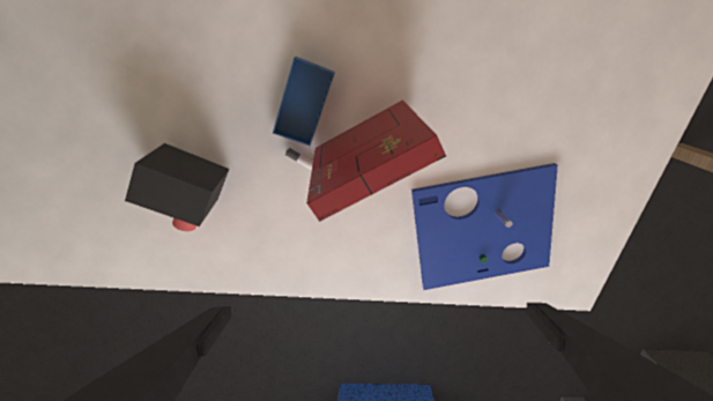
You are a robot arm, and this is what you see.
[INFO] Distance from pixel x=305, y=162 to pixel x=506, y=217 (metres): 0.26 metres
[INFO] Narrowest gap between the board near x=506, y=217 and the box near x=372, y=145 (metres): 0.09 metres
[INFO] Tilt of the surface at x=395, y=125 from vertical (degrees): 0°
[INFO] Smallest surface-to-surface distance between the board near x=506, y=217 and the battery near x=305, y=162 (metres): 0.12 metres
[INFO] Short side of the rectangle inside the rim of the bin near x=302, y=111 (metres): 0.04 metres
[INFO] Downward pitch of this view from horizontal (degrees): 64°
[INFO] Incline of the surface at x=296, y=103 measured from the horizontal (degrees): 0°
